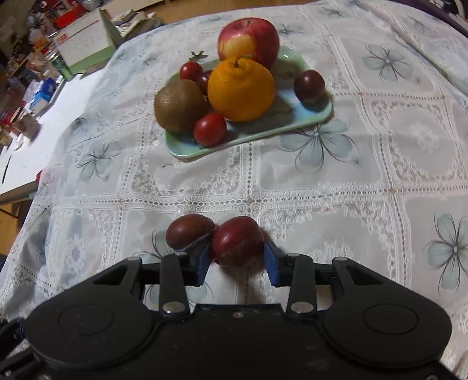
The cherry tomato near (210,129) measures 3.5 centimetres across.
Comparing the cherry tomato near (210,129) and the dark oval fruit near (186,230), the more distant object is the cherry tomato.
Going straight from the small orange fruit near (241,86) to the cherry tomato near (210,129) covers 5.2 centimetres.
